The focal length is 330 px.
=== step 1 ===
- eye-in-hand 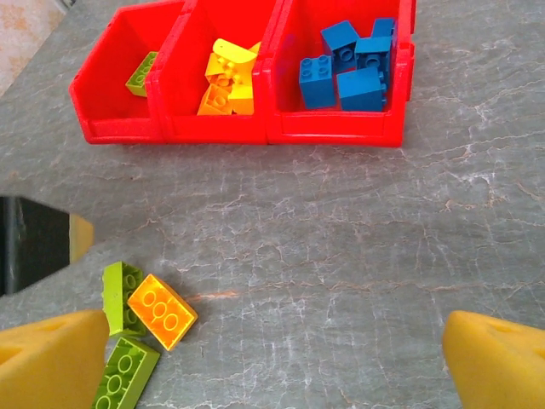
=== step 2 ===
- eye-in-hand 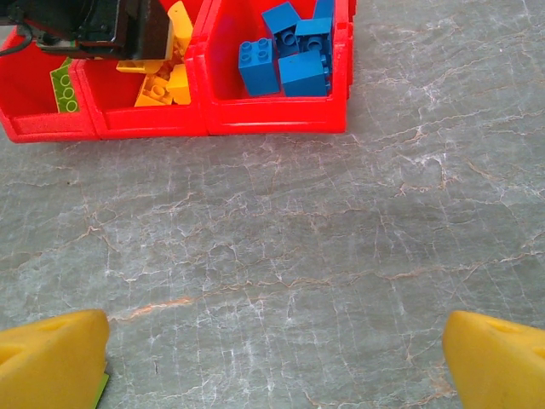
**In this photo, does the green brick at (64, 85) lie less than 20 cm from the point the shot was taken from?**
no

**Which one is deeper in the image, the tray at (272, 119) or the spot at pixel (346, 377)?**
the tray at (272, 119)

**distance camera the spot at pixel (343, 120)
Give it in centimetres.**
26 cm

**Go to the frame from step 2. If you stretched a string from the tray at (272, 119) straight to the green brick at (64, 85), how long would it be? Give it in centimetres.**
26 cm

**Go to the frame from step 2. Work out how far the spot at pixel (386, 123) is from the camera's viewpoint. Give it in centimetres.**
29 cm

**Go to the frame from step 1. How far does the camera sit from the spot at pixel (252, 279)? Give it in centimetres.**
29 cm

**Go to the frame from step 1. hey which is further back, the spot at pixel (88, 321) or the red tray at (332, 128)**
the red tray at (332, 128)

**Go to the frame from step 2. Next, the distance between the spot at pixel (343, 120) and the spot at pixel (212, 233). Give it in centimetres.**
14 cm

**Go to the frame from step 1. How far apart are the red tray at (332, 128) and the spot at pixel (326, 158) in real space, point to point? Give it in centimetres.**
4 cm

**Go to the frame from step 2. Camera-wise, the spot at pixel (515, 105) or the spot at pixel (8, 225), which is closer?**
the spot at pixel (515, 105)

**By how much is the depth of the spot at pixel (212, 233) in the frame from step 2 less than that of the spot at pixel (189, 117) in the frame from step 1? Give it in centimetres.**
5 cm

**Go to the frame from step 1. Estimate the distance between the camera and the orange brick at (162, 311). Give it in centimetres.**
28 cm

